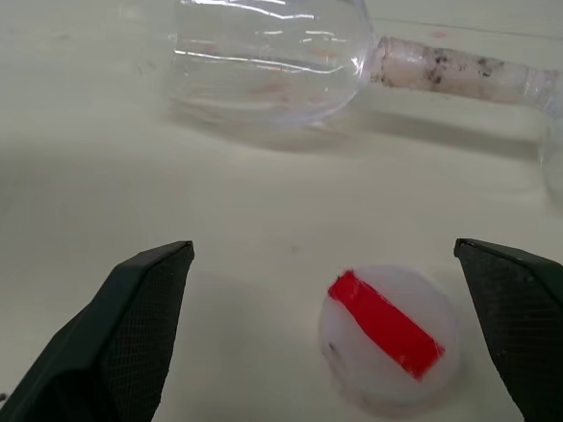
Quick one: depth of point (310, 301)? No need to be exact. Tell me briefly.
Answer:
It's roughly 111 millimetres from the lens.
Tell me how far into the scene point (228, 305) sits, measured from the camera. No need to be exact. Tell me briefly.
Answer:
I'd say 107 millimetres.
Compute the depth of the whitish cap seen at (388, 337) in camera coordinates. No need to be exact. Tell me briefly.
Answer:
About 97 millimetres from the camera.
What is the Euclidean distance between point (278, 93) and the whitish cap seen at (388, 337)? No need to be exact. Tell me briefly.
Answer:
About 127 millimetres.
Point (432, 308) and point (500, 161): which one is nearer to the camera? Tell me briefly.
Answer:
Looks like point (432, 308).
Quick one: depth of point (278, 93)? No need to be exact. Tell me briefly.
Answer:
183 millimetres or so.
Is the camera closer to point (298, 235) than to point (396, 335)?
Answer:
No
